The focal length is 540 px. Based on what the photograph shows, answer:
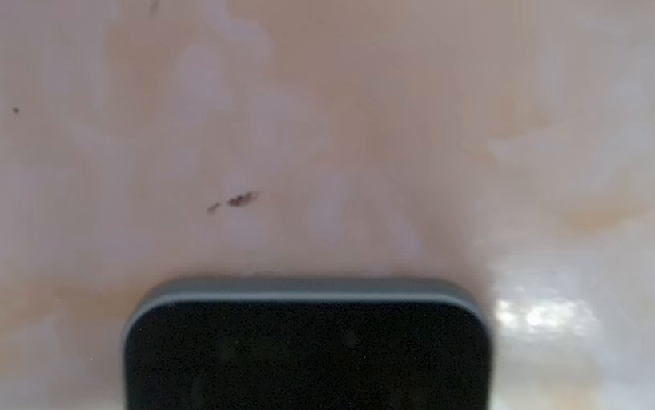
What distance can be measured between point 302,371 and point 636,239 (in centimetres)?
7.3

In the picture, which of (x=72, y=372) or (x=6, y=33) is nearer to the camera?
(x=6, y=33)

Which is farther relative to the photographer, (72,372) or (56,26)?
(72,372)

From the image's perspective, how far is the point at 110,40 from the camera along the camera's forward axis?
3.74 inches

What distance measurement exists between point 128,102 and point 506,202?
0.245 ft

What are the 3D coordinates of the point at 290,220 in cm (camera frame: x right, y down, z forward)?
(-0.7, 0.3, 10.6)

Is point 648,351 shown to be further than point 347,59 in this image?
Yes

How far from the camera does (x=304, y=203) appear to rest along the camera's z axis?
105 millimetres

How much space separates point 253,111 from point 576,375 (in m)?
0.087

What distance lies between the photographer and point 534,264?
0.111m

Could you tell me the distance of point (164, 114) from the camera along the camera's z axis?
99 mm

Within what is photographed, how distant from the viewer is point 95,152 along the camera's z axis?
3.97 inches

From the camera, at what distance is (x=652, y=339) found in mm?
117

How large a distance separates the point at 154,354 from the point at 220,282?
1.7 centimetres

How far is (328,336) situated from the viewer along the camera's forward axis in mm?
103

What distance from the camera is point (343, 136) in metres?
0.102

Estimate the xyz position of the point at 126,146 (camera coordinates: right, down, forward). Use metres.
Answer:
(-0.037, -0.010, 0.101)

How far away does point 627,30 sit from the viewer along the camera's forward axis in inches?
3.84

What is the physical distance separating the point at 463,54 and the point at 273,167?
41mm

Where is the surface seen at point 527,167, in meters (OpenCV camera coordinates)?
(0.039, -0.007, 0.105)

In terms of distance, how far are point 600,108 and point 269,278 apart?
0.072 m
